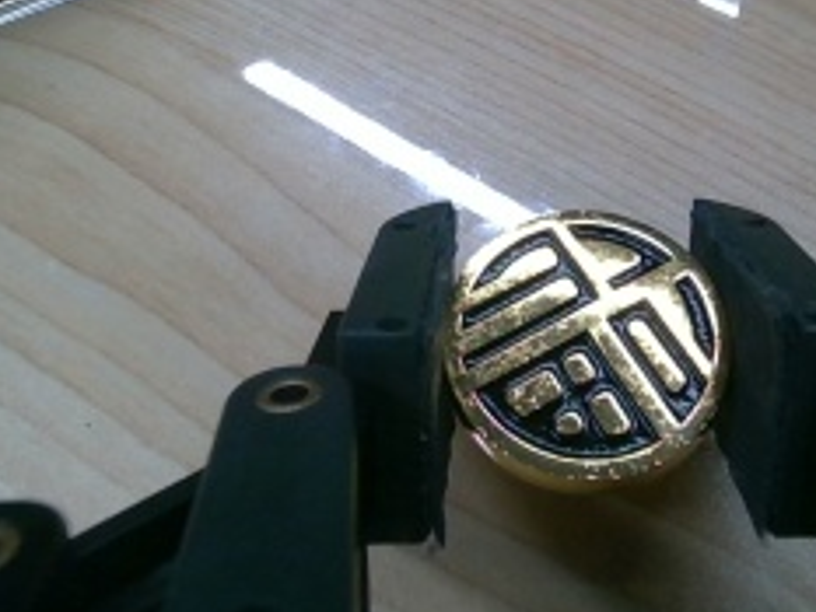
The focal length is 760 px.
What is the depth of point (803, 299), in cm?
7.3
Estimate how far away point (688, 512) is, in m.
0.105
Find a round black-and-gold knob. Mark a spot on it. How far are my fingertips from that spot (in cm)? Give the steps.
Where the fingertips would meet: pixel (570, 254), depth: about 11.2 cm
Round black-and-gold knob: pixel (586, 361), depth: about 8.1 cm
Ahead = object depth - fingertip depth = 8.1 - 11.2 = -3.1 cm
Right of the fingertips: about -0.1 cm
Down from the fingertips: about 1.0 cm
Distance = sqrt(ahead^2 + right^2 + down^2) = sqrt((-3.1)^2 + (-0.1)^2 + 1.0^2) = 3.3 cm
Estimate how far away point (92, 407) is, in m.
0.114
